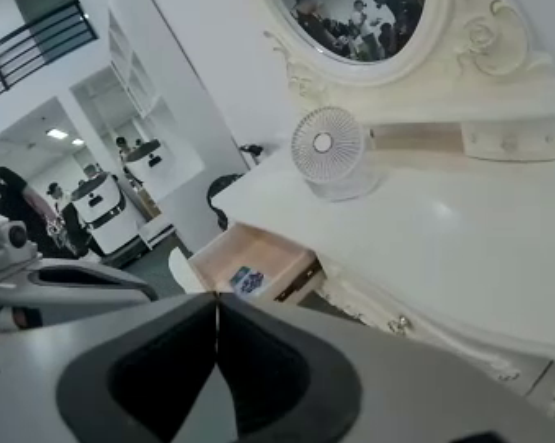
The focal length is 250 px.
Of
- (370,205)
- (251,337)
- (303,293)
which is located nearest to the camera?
(251,337)

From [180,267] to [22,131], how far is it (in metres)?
4.587

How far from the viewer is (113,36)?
1123 mm

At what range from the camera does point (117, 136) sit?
3072 mm

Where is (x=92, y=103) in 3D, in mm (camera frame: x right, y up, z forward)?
(-2752, 1727, 2768)

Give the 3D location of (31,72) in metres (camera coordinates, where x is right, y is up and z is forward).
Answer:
(-3.724, 2.200, 2.174)

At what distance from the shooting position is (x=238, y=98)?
108.6 cm

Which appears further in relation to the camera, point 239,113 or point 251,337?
point 239,113

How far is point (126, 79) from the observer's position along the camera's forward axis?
4.945 feet

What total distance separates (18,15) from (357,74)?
5.254 metres

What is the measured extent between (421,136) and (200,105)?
120.5 cm

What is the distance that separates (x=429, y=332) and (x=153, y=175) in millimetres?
2907

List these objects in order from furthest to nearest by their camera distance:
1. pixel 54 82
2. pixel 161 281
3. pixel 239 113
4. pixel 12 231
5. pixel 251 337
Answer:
pixel 54 82, pixel 161 281, pixel 239 113, pixel 12 231, pixel 251 337

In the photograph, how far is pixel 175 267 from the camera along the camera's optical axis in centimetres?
65.9

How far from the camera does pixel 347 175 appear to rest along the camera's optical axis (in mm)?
430

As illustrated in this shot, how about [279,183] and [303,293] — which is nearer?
[303,293]

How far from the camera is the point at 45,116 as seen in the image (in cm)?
264.7

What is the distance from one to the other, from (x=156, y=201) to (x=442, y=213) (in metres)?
1.389

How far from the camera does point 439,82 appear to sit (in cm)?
43.9

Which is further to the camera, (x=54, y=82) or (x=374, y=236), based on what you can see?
(x=54, y=82)

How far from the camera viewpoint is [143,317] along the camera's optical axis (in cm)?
7.9

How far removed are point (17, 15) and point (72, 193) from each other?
349.5 cm

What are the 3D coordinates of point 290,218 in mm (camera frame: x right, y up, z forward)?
(29, 7, 547)
